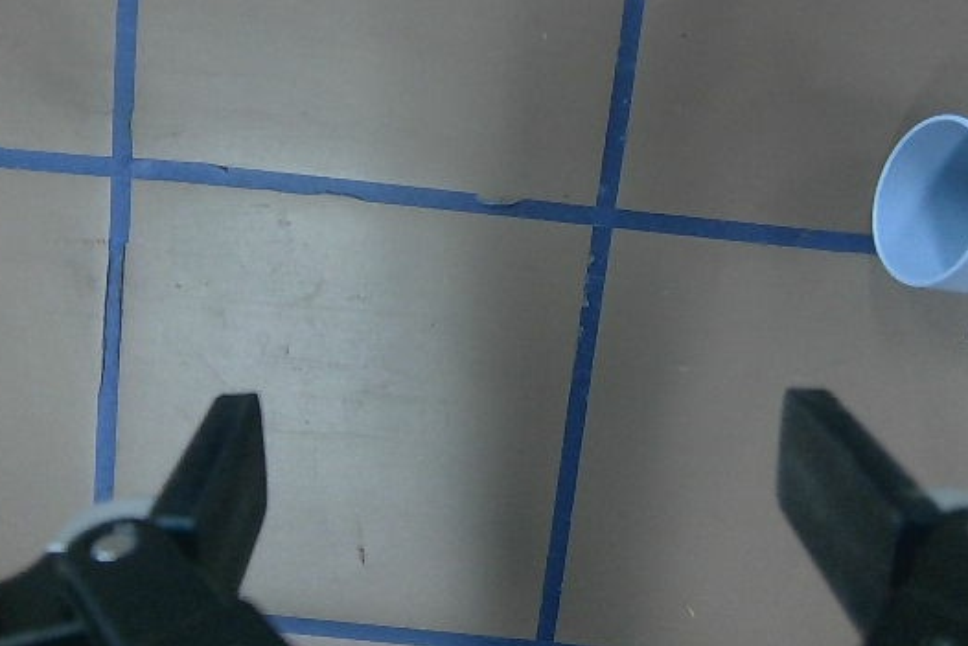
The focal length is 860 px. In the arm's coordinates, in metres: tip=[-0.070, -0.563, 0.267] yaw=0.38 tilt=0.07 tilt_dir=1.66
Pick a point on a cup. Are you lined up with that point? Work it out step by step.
Cup: pixel (952, 205)
Where the gripper would land: (483, 208)
Offset right in the picture ≈ 0.224 m
Offset up in the picture ≈ 0.001 m
Picture right, in the arm's axes = (cos(yaw), sin(yaw)) = (cos(0.38), sin(0.38)) = (0.929, 0.371)
Picture up, in the arm's axes = (-sin(yaw), cos(yaw)) = (-0.371, 0.929)
Move = offset right × picture right + offset up × picture up = 0.224 × (0.929, 0.371) + 0.001 × (-0.371, 0.929) = (0.208, 0.084) m
New position = tip + move = (-0.070, -0.563) + (0.208, 0.084) = (0.138, -0.479) m
Length of the move = √(0.208² + 0.084²) = 0.224 m
Lined up (within 0.02 m)? 0.224 ≥ 0.02, so no
